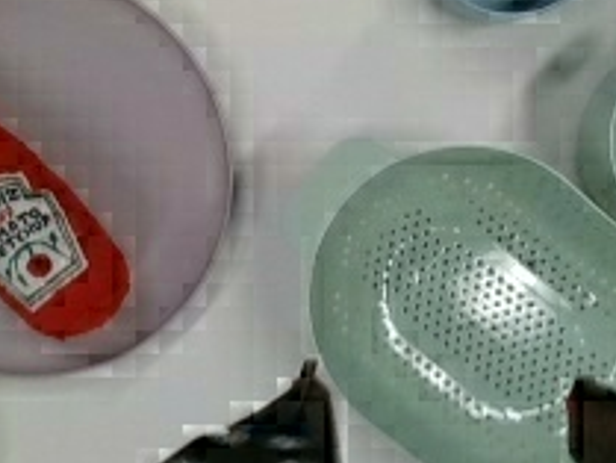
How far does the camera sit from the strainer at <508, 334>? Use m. 0.556 meters
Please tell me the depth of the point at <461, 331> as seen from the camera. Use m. 0.556 meters
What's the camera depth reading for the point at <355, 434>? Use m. 0.575 meters
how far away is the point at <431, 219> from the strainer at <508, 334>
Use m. 0.084 meters
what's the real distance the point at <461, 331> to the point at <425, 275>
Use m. 0.040 meters
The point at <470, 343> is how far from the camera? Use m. 0.556 meters
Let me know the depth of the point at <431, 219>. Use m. 0.553 meters
